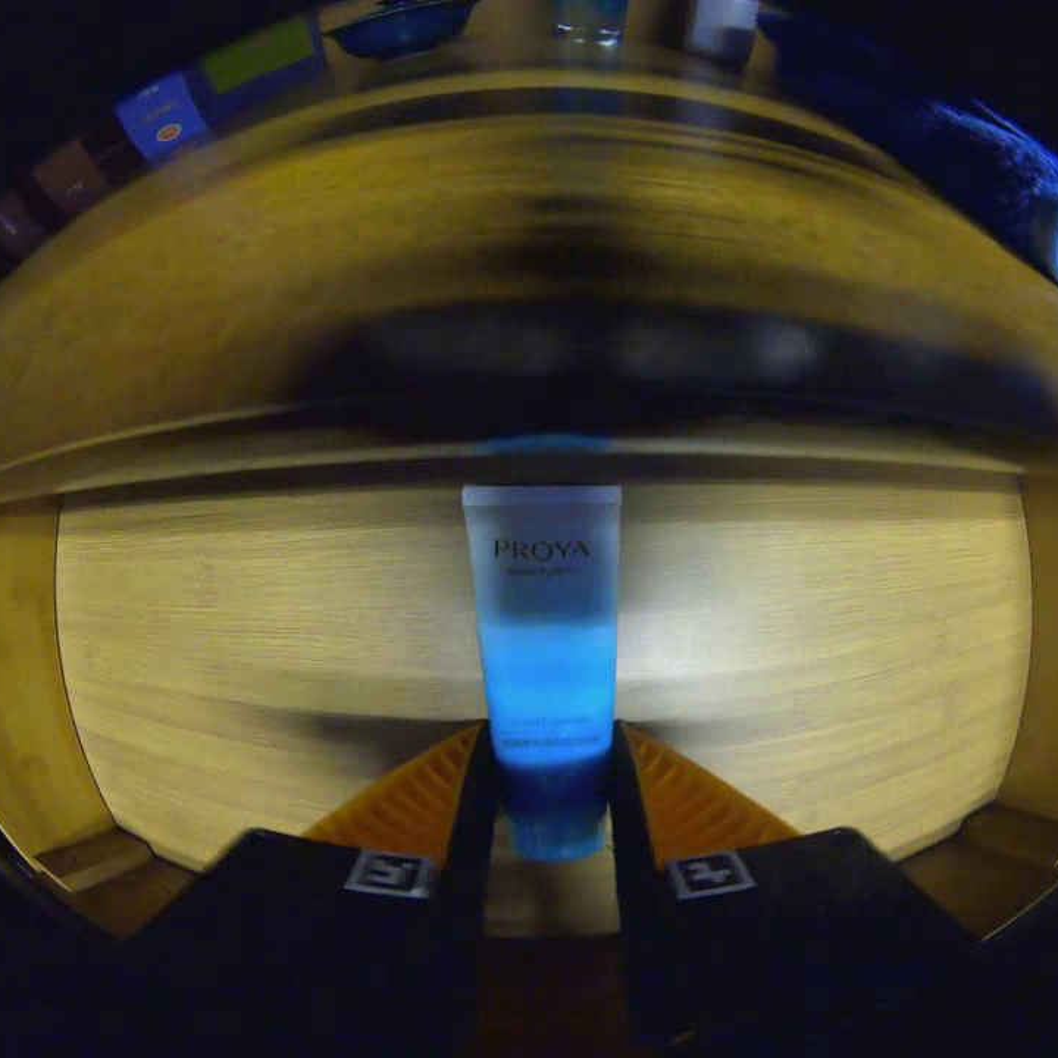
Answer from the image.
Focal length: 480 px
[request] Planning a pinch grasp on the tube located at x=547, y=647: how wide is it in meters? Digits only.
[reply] 0.032
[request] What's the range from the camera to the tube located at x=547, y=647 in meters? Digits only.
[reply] 0.108
